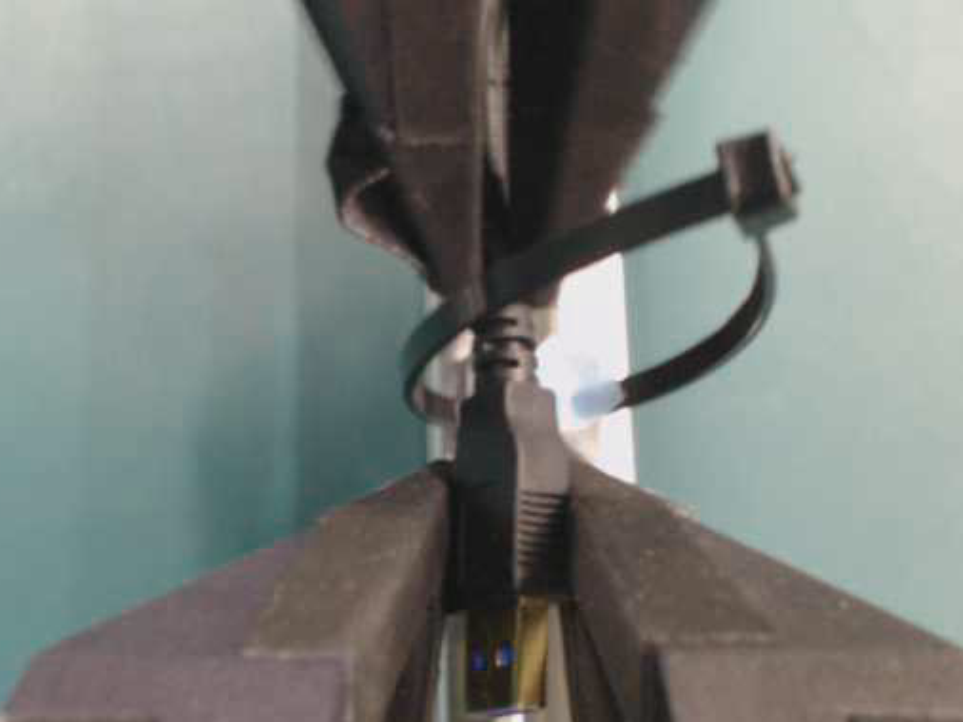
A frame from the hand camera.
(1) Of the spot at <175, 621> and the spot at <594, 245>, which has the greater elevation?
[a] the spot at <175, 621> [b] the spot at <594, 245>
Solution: [a]
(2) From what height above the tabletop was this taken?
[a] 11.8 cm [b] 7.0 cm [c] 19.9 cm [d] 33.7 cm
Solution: [c]
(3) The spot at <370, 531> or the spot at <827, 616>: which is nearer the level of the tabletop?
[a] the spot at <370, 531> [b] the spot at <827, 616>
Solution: [a]
